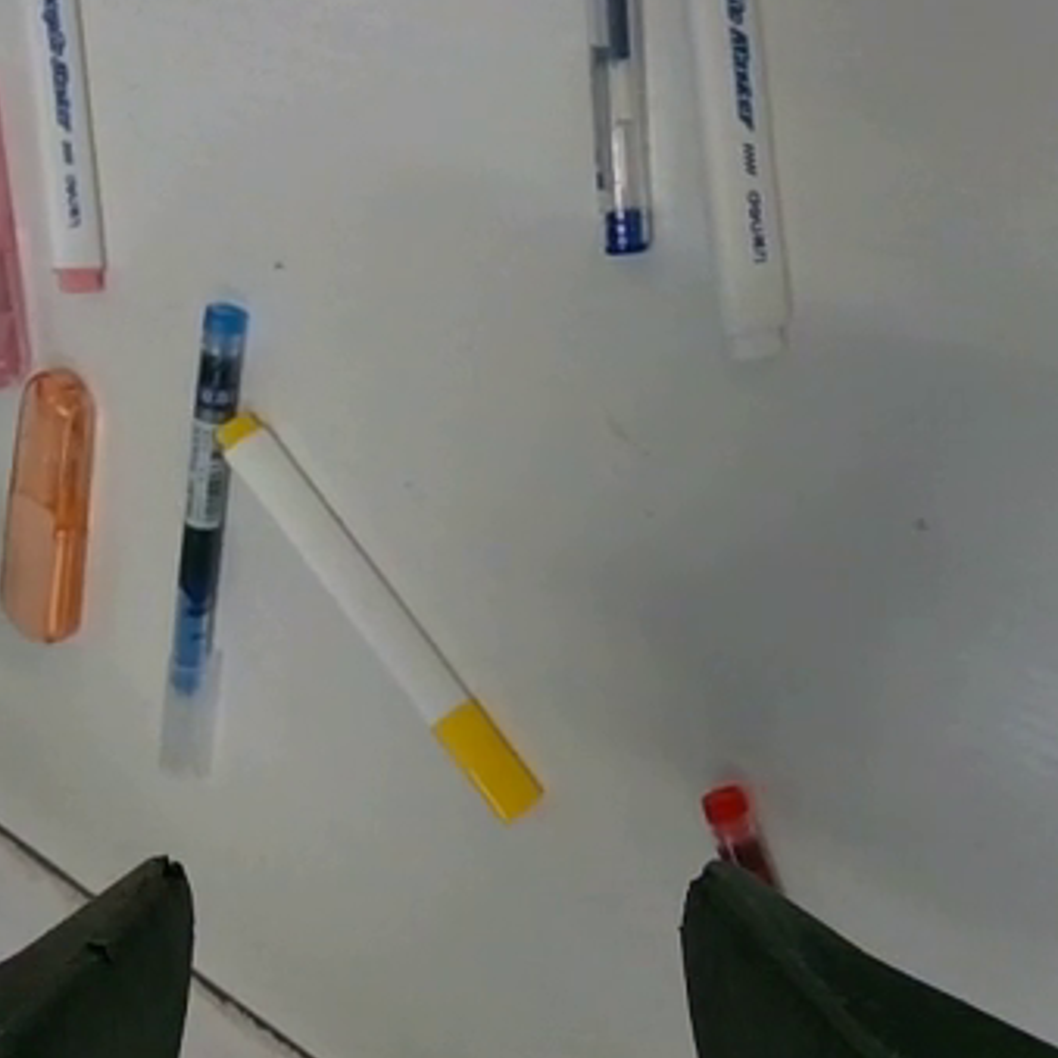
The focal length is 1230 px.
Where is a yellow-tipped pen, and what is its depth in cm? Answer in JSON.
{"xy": [391, 622], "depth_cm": 30.5}
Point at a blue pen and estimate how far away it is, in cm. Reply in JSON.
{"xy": [201, 522], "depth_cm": 32.5}
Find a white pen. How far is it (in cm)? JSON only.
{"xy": [741, 132], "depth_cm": 21.4}
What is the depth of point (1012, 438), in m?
0.213
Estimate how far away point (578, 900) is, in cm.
30.7
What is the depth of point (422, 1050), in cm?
36.2
